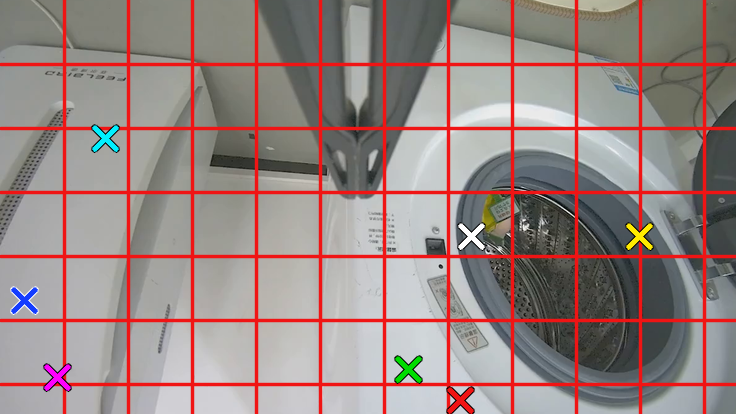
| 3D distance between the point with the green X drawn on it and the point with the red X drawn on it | 5 centimetres |
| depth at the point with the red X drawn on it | 27 centimetres |
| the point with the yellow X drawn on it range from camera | 46 centimetres |
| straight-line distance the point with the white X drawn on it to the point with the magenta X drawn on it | 53 centimetres |
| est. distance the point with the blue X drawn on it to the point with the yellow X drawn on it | 86 centimetres |
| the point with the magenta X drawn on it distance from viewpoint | 34 centimetres |
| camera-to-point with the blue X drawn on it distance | 36 centimetres |
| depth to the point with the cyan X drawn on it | 49 centimetres |
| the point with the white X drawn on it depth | 38 centimetres |
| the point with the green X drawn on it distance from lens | 27 centimetres |
